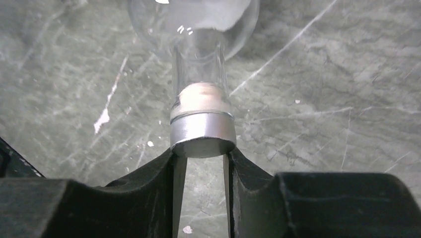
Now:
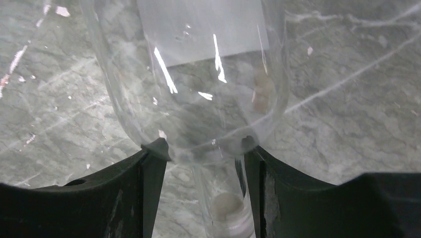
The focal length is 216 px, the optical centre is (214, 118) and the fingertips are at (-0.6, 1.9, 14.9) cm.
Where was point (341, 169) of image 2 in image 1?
[369, 75]
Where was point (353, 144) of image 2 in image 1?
[369, 49]
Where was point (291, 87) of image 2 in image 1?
[289, 22]
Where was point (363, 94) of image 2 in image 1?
[358, 4]
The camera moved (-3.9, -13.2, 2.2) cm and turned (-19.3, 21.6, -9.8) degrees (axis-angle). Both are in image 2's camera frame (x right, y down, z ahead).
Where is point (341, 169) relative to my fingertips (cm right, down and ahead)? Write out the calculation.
In image 1: (369, 75)
Lens distortion: small
With the camera's turn undone = (369, 75) rotated by (19.3, -21.6, 9.8) degrees = (287, 26)
Shift in y = 26 − 169 = -143 px
Pixels from centre = 26 − 118 = -92 px
Depth = (focal length × move down − pixels from centre × move ahead) / shift = (216 × (-13.2) − (-92) × 2.2) / (-143) = (-2851.2 − (-202.4)) / (-143) = -2648.8 / (-143) = 18.5 cm
Right of the camera = (x − centre x) × depth / focal length = (341 − 214) × 18.5 / 216 = 10.9 cm
Down from the camera = (y − centre y) × depth / focal length = (169 − 118) × 18.5 / 216 = 4.4 cm
Offset = (right, down, depth) − fingertips = (10.9, 4.4, 18.5) − (-0.6, 1.9, 14.9) = (11.5, 2.5, 3.6) cm
Between the fingers? no
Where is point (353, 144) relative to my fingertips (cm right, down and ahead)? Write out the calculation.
In image 1: (369, 49)
Lens distortion: small
With the camera's turn undone = (369, 49) rotated by (19.3, -21.6, 9.8) degrees = (295, 0)
Shift in y = 0 − 144 = -144 px
Pixels from centre = 0 − 118 = -118 px
Depth = (focal length × move down − pixels from centre × move ahead) / shift = (216 × (-13.2) − (-118) × 2.2) / (-144) = (-2851.2 − (-259.6)) / (-144) = -2591.6 / (-144) = 18.0 cm
Right of the camera = (x − centre x) × depth / focal length = (353 − 214) × 18.0 / 216 = 11.6 cm
Down from the camera = (y − centre y) × depth / focal length = (144 − 118) × 18.0 / 216 = 2.2 cm
Offset = (right, down, depth) − fingertips = (11.6, 2.2, 18.0) − (-0.6, 1.9, 14.9) = (12.2, 0.3, 3.1) cm
Between the fingers? no
